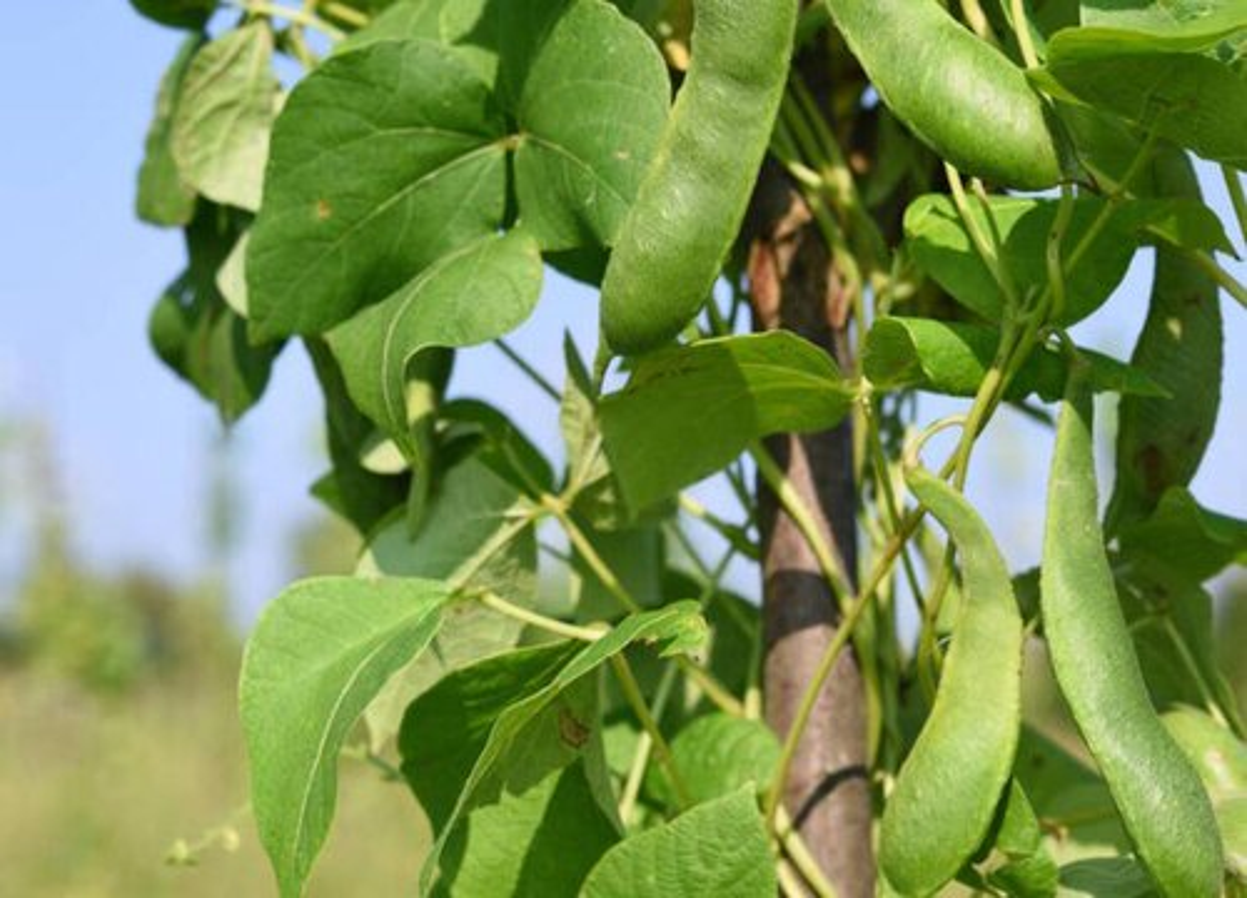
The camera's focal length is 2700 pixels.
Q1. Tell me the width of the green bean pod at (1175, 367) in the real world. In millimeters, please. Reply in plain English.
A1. It's about 19mm across.

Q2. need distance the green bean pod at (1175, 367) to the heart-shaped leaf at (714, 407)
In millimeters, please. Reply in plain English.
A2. ~98mm

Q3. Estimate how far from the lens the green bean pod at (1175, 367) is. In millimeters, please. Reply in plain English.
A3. It's about 567mm away.

